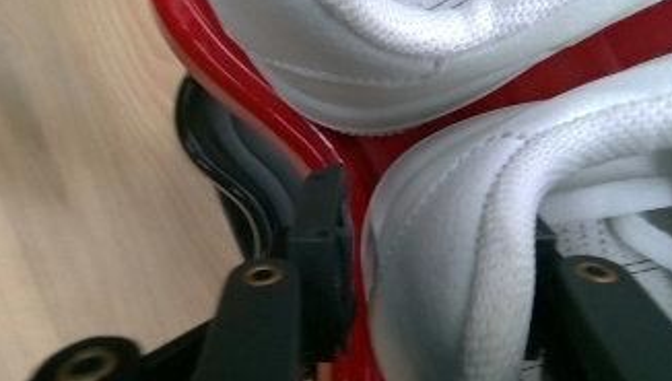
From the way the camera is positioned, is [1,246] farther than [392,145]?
Yes

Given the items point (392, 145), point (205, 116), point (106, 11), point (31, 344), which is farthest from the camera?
point (106, 11)

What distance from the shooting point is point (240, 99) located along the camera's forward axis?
0.515 feet

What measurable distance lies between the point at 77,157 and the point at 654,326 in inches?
18.15

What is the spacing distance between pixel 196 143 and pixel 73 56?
0.609 ft

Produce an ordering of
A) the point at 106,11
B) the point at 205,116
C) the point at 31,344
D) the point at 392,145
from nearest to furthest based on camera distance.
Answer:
the point at 392,145
the point at 205,116
the point at 31,344
the point at 106,11

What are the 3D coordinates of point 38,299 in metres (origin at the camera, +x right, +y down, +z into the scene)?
(-0.254, 0.093, 0.401)

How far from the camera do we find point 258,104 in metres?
0.156

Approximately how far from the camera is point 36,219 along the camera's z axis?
1.337ft

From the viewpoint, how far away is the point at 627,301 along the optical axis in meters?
0.060

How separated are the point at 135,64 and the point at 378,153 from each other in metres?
0.376

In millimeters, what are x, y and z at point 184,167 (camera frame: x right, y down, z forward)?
(-147, -23, 445)

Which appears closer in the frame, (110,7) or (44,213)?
(44,213)

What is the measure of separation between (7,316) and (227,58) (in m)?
0.370

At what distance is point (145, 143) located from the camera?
0.438 meters

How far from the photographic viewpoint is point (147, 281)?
0.426 m

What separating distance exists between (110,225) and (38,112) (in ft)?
0.398

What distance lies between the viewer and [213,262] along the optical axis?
44.3 cm

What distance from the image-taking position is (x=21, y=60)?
0.418 metres

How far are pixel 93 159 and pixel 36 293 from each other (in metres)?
0.124

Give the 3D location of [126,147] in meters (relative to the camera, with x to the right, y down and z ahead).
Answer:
(-0.197, -0.041, 0.433)

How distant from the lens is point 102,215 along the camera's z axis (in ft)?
1.383

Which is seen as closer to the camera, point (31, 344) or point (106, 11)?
point (31, 344)
